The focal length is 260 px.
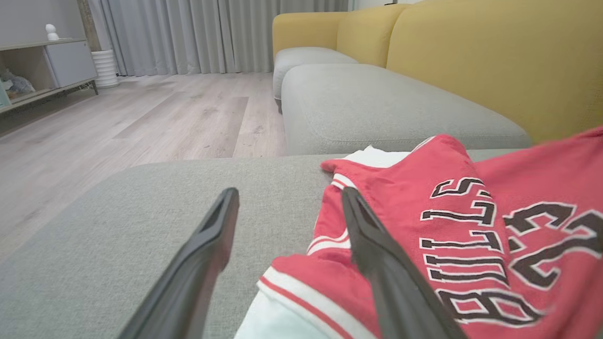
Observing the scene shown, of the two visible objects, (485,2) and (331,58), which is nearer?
(485,2)

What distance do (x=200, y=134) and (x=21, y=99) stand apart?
1.354m

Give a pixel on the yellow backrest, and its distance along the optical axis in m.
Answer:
[481, 54], 0.838 m

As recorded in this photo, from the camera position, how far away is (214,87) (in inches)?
103.88

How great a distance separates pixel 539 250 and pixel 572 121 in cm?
59.9

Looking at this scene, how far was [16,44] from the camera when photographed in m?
1.537

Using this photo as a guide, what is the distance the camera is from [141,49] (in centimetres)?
316.3

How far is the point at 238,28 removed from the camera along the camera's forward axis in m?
3.215

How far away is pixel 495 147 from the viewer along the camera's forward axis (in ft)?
1.988

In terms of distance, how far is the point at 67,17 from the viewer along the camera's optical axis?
233.8 centimetres

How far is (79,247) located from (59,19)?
324.4 cm

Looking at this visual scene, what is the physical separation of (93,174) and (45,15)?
7.153 ft

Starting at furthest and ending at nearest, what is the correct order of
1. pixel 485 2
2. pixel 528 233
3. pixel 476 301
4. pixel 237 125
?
1. pixel 237 125
2. pixel 485 2
3. pixel 528 233
4. pixel 476 301

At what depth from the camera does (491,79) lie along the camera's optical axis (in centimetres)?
79.8

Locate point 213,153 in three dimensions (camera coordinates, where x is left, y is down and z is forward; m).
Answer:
(0.440, -0.083, 1.273)

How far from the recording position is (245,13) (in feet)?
10.322

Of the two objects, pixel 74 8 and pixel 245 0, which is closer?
pixel 74 8

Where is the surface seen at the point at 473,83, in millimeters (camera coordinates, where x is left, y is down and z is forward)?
(-566, -284, 871)
